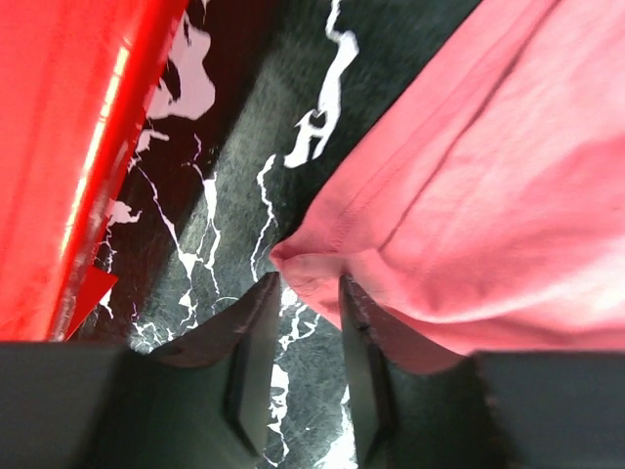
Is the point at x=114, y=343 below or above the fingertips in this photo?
In the photo, the point at x=114, y=343 is below the fingertips.
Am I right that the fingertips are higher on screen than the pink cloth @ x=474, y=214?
No.
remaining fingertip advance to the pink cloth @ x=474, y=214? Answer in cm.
Approx. 2.9cm.
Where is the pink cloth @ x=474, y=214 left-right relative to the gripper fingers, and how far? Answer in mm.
Something like 69mm to the right.
